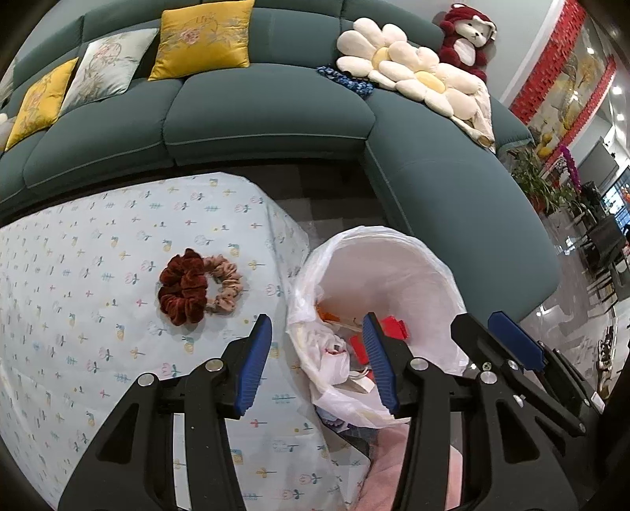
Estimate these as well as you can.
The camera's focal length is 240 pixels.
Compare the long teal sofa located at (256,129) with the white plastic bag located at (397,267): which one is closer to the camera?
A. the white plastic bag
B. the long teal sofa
A. the white plastic bag
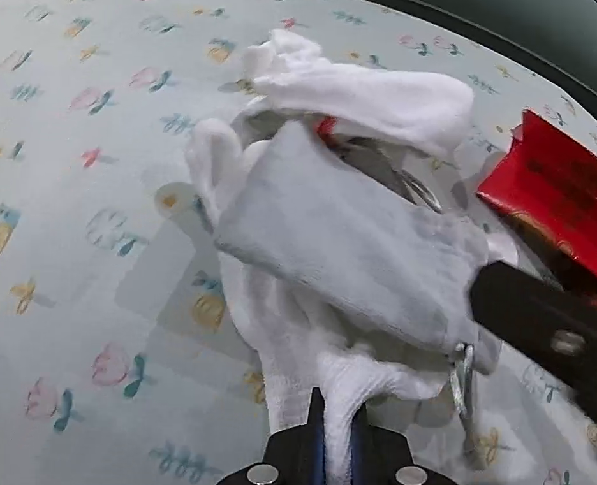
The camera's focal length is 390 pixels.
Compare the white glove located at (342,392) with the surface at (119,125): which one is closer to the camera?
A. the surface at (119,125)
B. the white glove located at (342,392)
B. the white glove located at (342,392)
